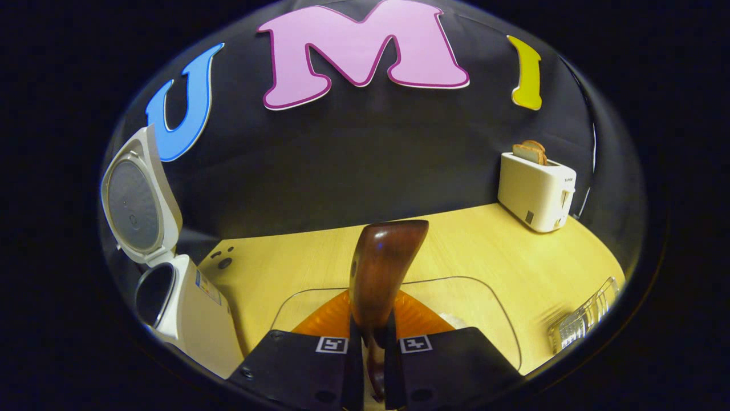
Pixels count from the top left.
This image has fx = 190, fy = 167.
If I'm looking through this camera, how far away is the spot at (349,146)?
Roughly 32cm from the viewpoint.
What is the depth value of the spot at (352,174)?
The spot at (352,174) sits about 36cm away.
Work out how far the spot at (441,223) is from the camera's viewpoint.
Estimated at 43cm.
How far away from the viewer does the spot at (441,209) sit?
I'd say 46cm.
Work out how far the spot at (494,156) is from the spot at (349,146).
About 35cm.
Tell me the distance between the camera and the spot at (494,156).
I'd estimate 36cm.
Could you estimate how far the spot at (246,296) is from the camera?
Somewhere near 28cm.
